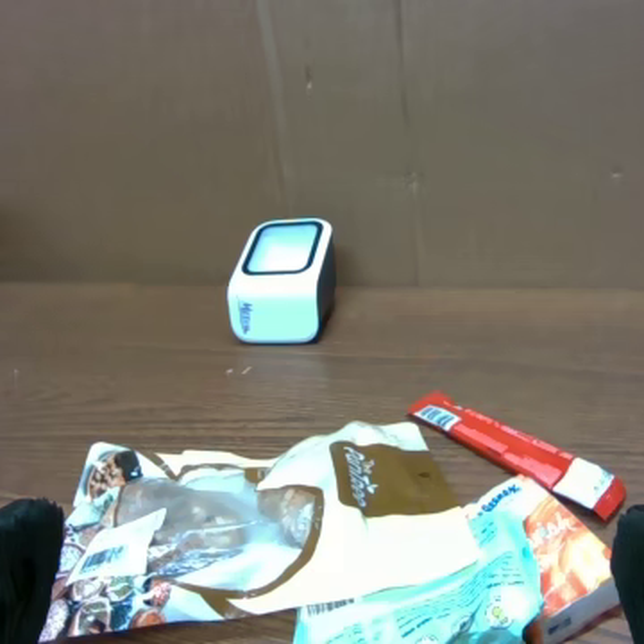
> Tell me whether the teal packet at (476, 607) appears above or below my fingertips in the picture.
Below.
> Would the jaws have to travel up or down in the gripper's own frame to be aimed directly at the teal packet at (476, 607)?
Down.
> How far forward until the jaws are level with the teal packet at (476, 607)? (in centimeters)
9.8 centimeters.
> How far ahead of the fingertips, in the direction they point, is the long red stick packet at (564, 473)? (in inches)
8.0 inches.
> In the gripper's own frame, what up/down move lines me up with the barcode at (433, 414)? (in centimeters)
16.7 centimeters down.
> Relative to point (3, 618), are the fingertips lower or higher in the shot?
Higher.
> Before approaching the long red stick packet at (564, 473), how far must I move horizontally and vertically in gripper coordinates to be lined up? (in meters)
0.133 meters to the right / 0.154 meters down.
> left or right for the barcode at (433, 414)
Right.
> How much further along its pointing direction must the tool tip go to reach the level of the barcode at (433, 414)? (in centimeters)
28.5 centimeters.
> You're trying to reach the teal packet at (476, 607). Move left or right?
Right.
